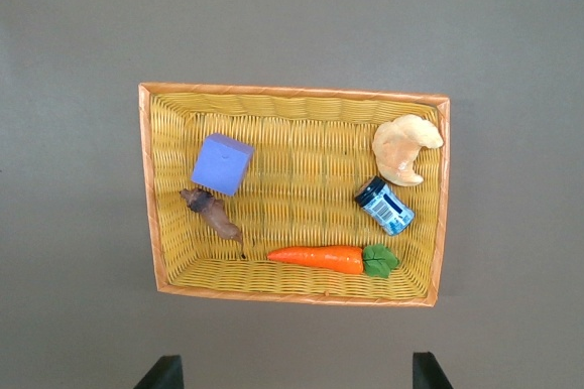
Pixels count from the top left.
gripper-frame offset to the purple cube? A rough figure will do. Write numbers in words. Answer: Left: eleven centimetres, then up: ten centimetres, then forward: thirty-five centimetres
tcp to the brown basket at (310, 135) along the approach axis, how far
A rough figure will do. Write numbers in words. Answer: Forty centimetres
